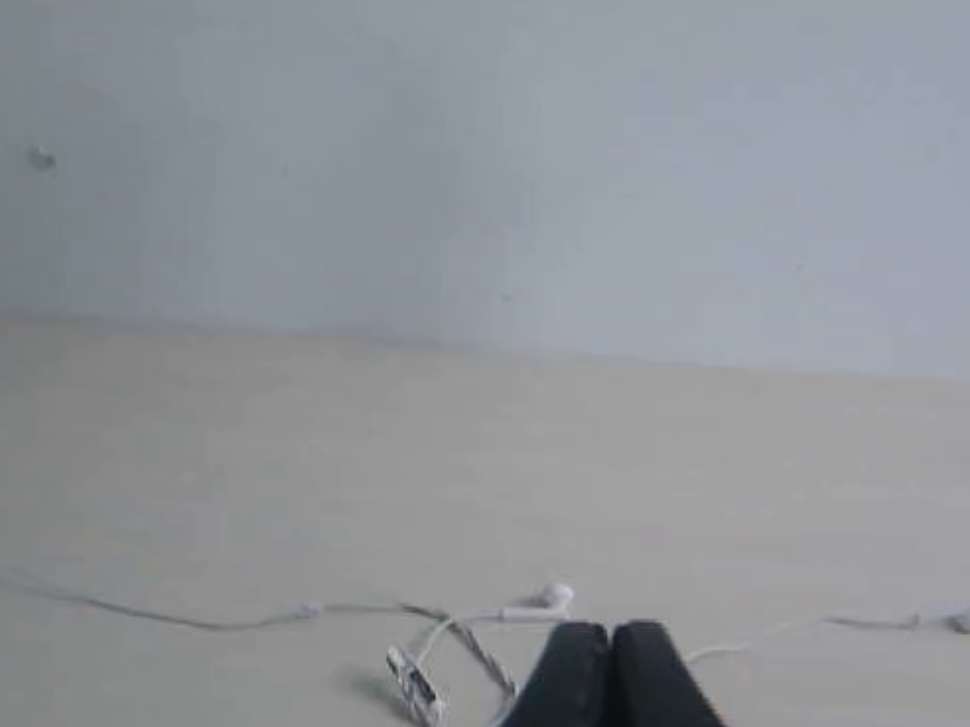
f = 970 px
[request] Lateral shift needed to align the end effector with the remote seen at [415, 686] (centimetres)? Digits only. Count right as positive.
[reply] -7.5
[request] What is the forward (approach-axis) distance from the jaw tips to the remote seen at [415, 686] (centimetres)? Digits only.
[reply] 24.1
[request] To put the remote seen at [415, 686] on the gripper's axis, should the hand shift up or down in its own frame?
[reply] down
